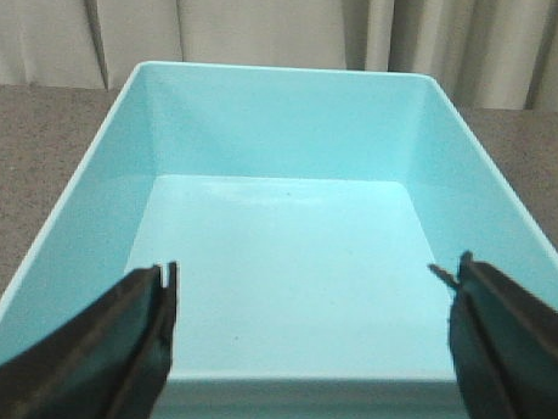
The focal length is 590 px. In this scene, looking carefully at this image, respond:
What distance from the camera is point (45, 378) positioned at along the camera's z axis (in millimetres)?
75

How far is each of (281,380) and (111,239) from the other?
20.0cm

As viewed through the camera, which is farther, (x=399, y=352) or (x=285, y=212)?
(x=285, y=212)

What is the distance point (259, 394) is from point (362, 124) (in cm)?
31.9

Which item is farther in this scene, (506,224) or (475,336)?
(506,224)

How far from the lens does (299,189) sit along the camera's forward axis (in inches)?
20.07

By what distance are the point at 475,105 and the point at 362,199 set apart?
30.3 cm

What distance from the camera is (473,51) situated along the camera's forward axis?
0.696m

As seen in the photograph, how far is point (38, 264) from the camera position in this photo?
0.876ft

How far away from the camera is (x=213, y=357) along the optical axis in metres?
0.352

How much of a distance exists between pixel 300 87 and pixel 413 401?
1.010ft

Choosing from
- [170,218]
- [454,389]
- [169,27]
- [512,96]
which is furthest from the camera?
[512,96]

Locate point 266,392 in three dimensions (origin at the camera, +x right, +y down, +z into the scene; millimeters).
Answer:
(-4, 64, 218)

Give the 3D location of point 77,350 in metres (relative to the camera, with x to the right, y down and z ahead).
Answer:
(-0.026, 0.018, 0.082)

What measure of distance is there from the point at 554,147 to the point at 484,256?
319 mm

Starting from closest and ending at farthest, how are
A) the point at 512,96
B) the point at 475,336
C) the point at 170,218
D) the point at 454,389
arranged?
the point at 475,336 < the point at 454,389 < the point at 170,218 < the point at 512,96

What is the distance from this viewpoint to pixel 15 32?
0.657m

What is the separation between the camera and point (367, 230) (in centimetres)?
46.3

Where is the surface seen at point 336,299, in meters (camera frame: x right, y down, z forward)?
(0.038, 0.058, 0.396)

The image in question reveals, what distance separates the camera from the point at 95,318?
91mm

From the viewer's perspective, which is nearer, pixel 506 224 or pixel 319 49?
pixel 506 224

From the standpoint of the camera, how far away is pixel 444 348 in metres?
0.364

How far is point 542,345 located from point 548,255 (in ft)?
0.722
